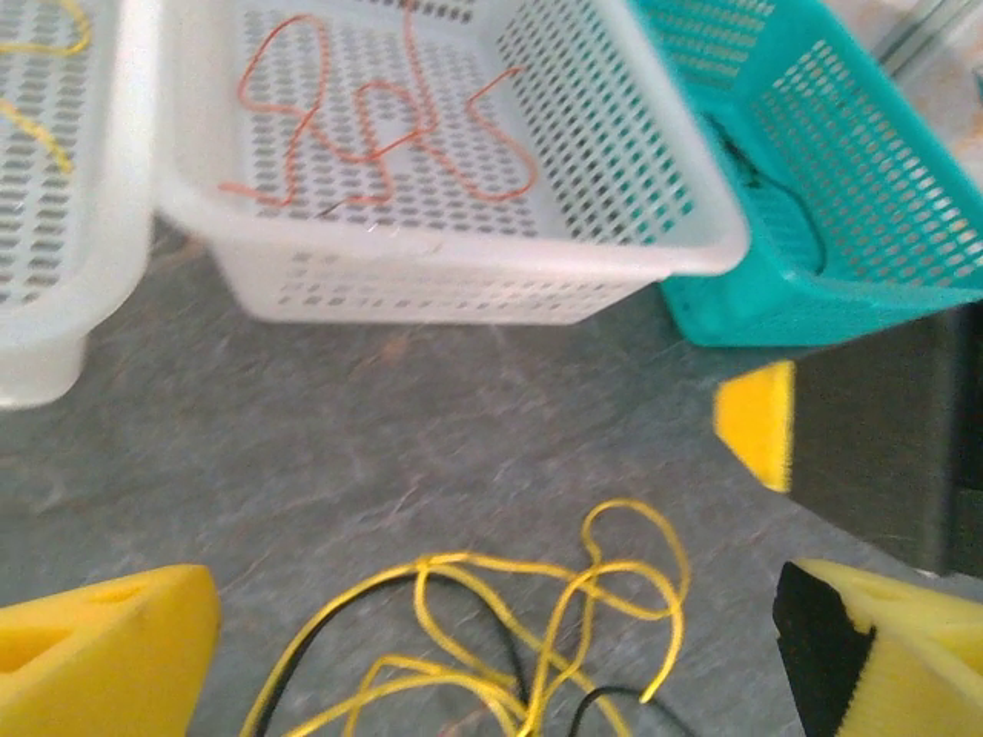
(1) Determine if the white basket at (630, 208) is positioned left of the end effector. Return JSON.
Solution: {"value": false}
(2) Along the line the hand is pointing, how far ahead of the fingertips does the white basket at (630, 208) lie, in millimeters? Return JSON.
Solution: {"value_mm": 282}
